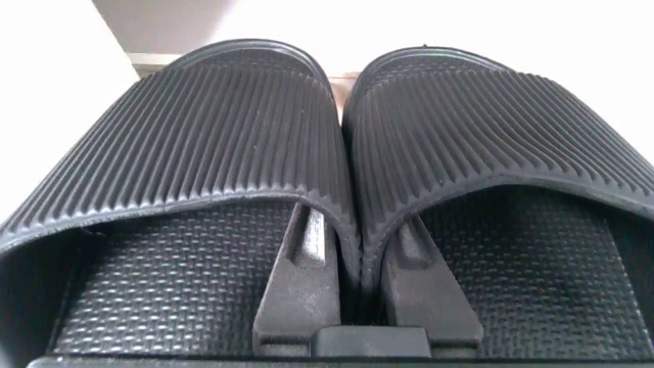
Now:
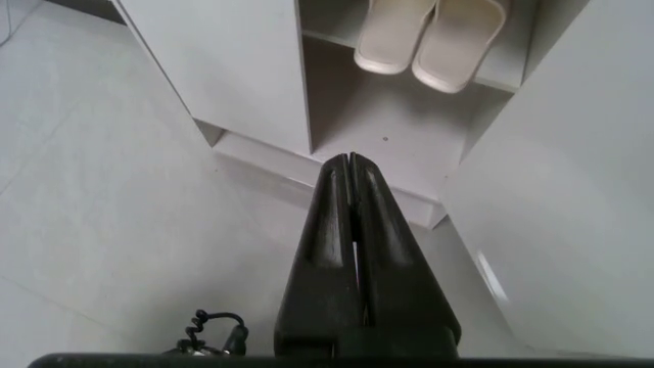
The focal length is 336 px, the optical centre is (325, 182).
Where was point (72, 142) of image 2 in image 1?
out of view
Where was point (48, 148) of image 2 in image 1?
out of view
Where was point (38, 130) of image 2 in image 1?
out of view
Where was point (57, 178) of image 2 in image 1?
out of view
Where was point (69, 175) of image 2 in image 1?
out of view
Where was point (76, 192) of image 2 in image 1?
out of view
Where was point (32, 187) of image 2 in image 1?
out of view
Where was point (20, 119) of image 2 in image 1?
out of view
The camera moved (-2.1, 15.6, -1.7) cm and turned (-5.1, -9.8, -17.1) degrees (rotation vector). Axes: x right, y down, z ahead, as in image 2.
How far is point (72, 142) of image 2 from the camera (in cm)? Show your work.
Match in image 1: out of view, so can't triangulate
Estimated depth ≈ 88.6 cm
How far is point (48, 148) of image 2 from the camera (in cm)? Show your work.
Match in image 1: out of view, so can't triangulate
Estimated depth ≈ 88.2 cm
